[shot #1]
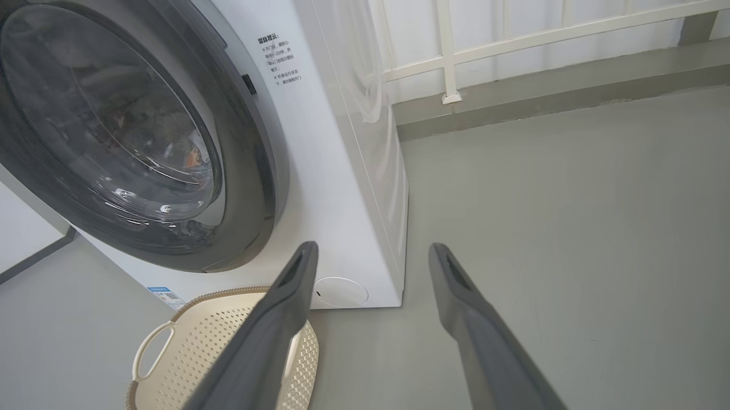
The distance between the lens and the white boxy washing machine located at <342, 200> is 356 mm.
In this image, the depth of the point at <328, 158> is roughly 321 mm.
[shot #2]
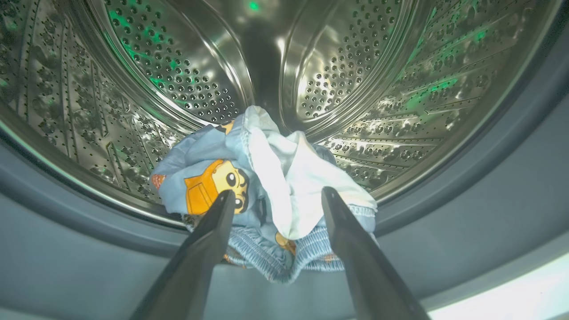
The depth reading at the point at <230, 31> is 321 mm.
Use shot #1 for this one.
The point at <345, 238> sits 399 mm from the camera.
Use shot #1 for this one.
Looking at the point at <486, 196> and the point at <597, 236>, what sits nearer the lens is the point at <597, 236>.
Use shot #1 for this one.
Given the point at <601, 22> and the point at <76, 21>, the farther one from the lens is the point at <601, 22>.
